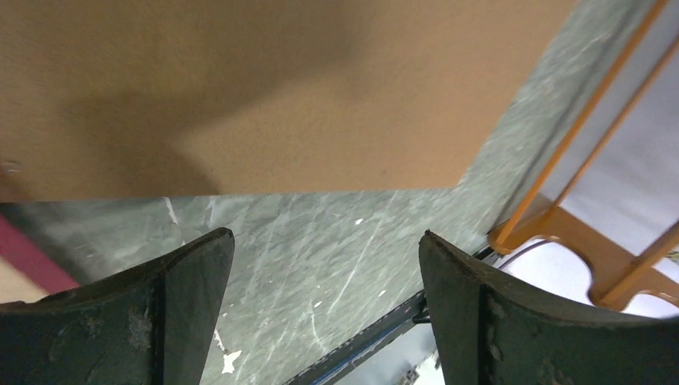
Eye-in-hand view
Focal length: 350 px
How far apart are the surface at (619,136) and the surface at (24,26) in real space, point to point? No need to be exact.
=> 69 cm
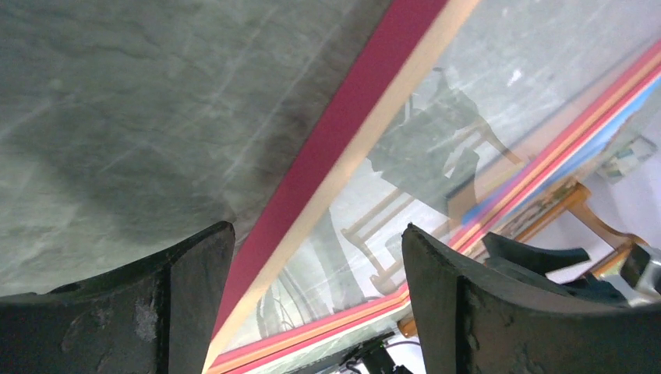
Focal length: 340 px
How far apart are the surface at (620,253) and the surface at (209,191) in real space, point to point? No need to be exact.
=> 85 cm
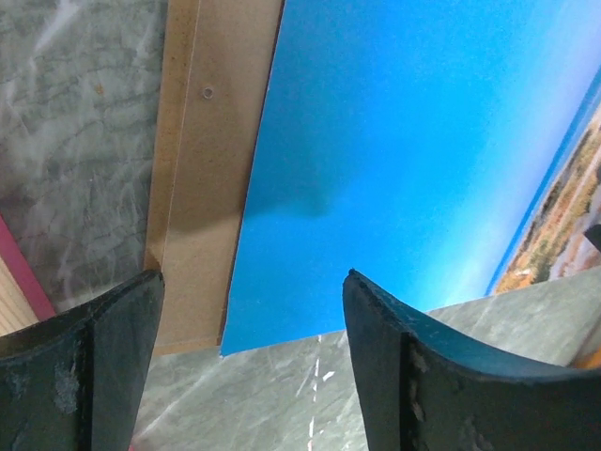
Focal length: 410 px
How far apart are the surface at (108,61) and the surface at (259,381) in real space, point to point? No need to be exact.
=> 17 cm
